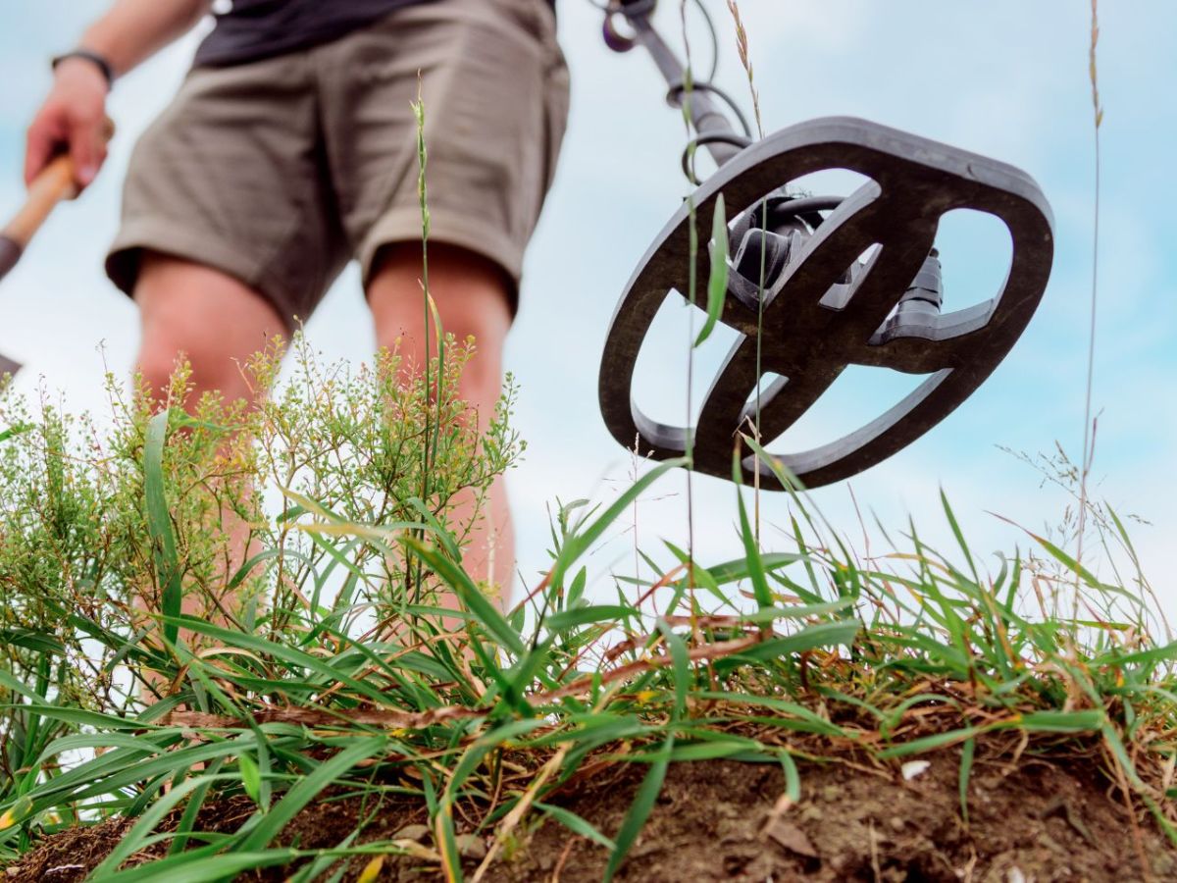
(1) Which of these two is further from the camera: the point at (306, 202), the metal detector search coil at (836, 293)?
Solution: point at (306, 202)
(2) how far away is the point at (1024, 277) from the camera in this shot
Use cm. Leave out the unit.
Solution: 87.7
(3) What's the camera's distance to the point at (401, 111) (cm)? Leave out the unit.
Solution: 118.3
